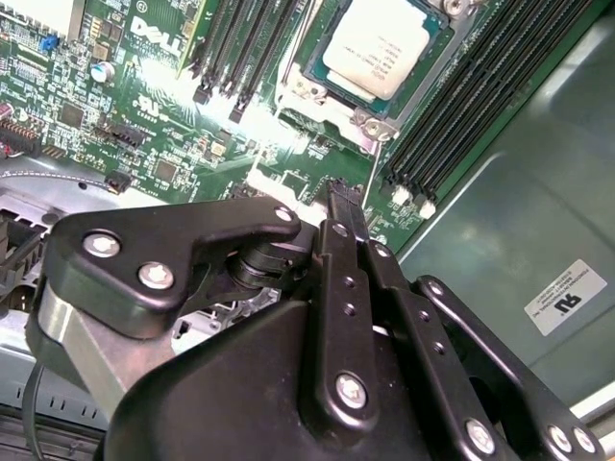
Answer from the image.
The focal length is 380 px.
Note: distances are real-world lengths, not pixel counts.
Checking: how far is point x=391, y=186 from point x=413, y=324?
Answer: 141 mm
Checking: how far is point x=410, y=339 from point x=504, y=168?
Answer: 161 mm
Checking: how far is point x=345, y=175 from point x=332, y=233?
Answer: 124 mm
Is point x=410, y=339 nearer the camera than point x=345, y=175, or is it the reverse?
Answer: point x=410, y=339
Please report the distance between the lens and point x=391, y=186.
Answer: 220 mm
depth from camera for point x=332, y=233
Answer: 118 mm
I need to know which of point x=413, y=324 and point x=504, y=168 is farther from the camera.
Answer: point x=504, y=168
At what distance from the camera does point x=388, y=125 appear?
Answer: 215 mm
